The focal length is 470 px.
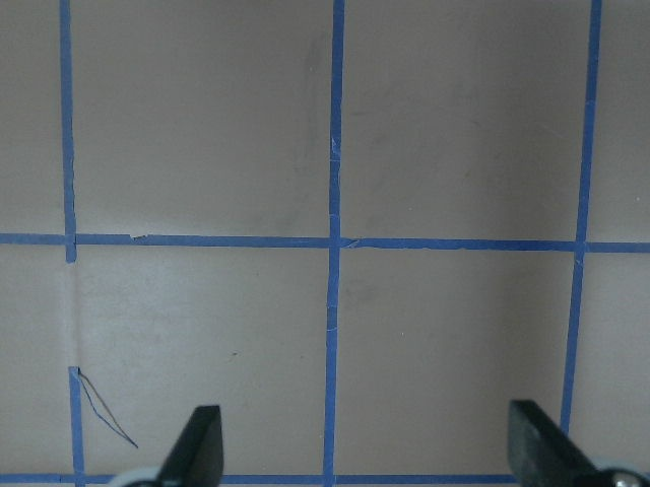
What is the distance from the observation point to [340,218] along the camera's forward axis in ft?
1.468

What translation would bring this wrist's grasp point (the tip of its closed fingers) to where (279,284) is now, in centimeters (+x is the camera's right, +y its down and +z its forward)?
(-5.7, -1.8, 29.2)

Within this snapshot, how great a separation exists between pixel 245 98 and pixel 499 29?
241mm

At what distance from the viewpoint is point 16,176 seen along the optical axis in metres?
0.433

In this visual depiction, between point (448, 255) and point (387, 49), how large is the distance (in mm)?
200

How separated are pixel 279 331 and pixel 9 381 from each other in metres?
0.266

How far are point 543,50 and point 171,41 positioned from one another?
1.119 feet

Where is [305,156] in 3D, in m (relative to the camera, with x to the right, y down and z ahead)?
(-0.020, -0.081, 0.440)

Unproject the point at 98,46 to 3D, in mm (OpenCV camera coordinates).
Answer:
(-205, -177, 422)

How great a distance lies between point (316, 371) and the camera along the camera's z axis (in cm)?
46.3

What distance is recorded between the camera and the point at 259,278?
1.480 feet

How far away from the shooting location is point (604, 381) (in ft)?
1.558

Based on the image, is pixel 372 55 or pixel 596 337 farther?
pixel 596 337

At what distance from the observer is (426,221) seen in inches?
17.73

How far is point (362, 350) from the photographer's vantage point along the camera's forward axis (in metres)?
0.462

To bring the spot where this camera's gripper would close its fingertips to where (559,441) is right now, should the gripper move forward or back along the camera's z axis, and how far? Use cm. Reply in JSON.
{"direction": "back", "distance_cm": 4.2}

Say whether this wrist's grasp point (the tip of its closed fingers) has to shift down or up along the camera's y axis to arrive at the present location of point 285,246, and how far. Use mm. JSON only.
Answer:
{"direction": "up", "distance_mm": 55}

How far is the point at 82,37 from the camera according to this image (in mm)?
421

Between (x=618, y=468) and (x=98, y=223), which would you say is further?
(x=618, y=468)

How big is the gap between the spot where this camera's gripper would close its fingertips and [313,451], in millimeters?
348

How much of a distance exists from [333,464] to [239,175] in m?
0.301

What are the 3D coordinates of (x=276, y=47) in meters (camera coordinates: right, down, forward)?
(-0.046, -0.178, 0.428)

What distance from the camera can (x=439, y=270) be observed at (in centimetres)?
45.6

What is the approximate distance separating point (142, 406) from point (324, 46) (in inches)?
15.12
